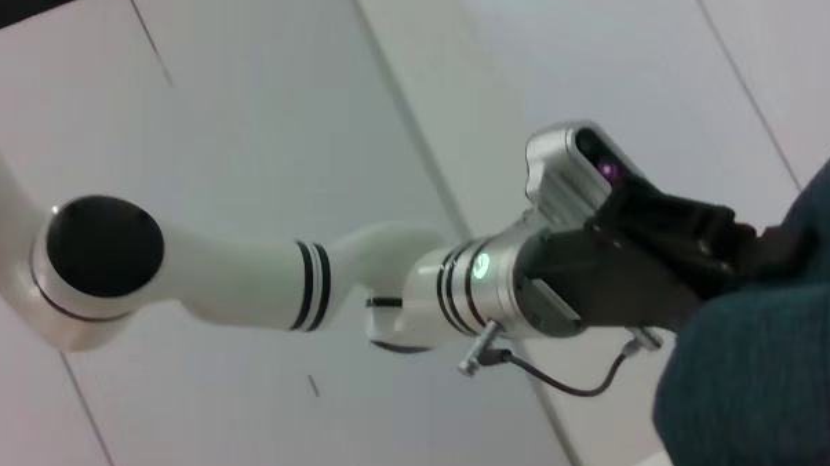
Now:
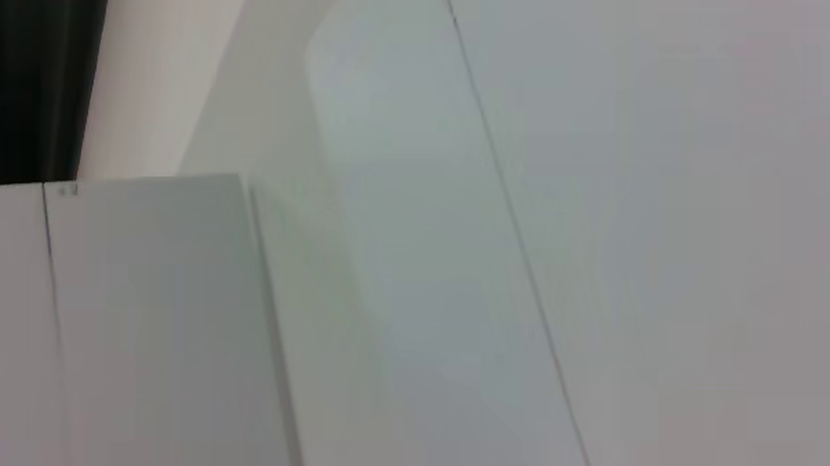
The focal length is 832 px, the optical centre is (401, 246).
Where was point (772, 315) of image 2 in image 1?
out of view
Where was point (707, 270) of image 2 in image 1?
out of view
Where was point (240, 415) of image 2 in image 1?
[376, 156]
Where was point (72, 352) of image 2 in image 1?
[208, 136]
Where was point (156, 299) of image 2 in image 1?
[265, 68]
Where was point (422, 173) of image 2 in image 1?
out of view
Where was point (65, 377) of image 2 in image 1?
[210, 160]
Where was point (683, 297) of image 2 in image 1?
out of view
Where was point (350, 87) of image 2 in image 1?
out of view
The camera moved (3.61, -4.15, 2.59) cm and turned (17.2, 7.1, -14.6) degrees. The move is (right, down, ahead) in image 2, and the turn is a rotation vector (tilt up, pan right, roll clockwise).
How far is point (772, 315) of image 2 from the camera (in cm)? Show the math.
In image 1: out of view, so can't triangulate
Depth: about 58.0 cm
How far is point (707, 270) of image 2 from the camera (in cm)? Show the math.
In image 1: out of view, so can't triangulate
Depth: about 62.7 cm
